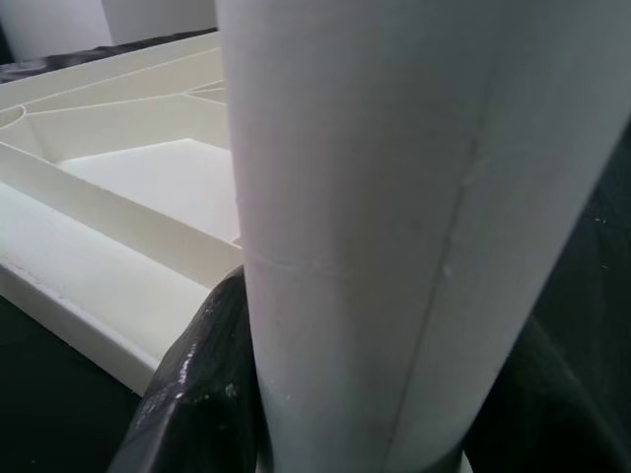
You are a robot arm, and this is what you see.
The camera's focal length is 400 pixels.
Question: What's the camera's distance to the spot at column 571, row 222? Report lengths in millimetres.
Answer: That's 56 mm.

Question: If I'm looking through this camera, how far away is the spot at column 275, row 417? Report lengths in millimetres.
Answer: I'd estimate 62 mm.

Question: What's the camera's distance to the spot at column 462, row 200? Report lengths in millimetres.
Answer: That's 49 mm.

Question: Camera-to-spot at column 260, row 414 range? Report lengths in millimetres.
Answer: That's 64 mm.

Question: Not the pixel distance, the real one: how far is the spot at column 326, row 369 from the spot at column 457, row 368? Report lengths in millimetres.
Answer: Roughly 18 mm in a straight line.

